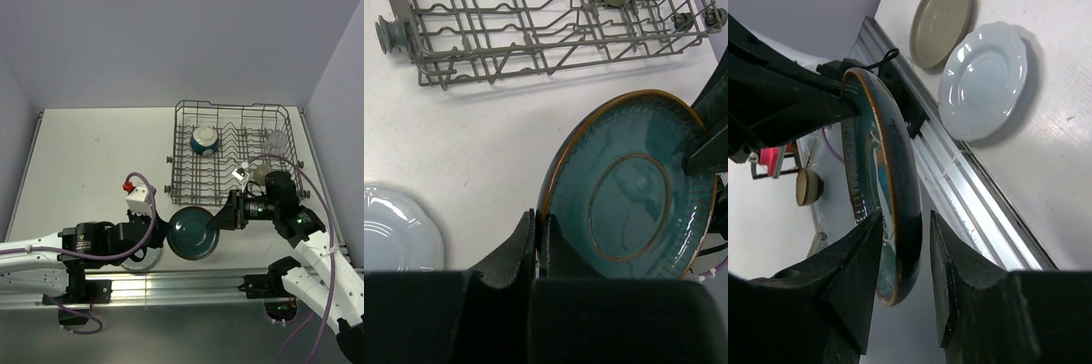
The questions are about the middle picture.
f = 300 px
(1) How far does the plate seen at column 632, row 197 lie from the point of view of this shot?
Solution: 186 mm.
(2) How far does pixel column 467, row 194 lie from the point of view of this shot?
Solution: 343 mm.
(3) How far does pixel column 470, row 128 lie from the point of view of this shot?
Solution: 357 mm.
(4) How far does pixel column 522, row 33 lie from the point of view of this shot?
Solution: 402 mm.
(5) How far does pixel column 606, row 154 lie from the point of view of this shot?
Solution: 167 mm.
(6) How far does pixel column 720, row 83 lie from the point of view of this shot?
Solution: 194 mm.
